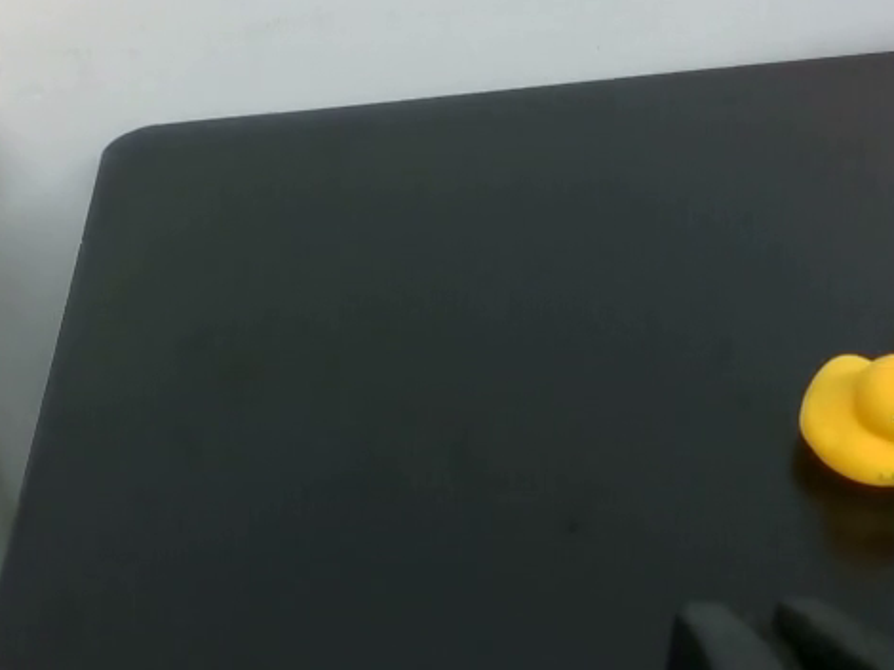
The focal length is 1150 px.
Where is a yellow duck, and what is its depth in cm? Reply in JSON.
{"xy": [866, 417], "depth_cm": 38.2}
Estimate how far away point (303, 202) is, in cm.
57.4
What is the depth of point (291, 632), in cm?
37.2
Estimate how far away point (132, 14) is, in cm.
63.2
